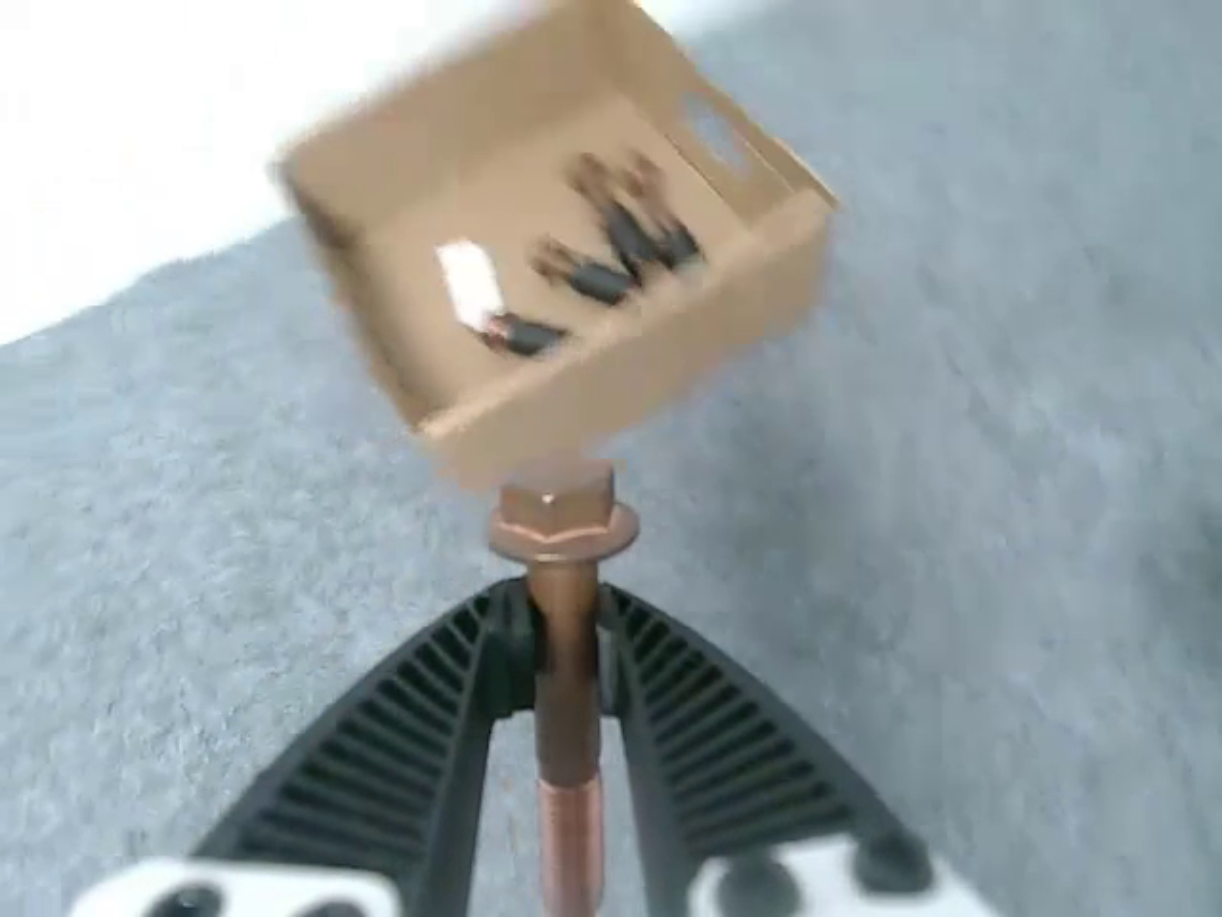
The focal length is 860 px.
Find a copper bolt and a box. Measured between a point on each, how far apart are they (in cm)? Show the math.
Copper bolt: pixel (558, 520), depth ≈ 11.6 cm
Box: pixel (461, 151), depth ≈ 45.0 cm
Offset across the image ≈ 18.2 cm
Depth offset = 45.0 − 11.6 = 33.4 cm
Straight-line distance = √(offset across the image² + depth offset²) = √(18.2² + 33.4²) = 38.0 cm
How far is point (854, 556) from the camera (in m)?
0.34
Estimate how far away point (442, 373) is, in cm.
41.0
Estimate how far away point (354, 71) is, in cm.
43.4
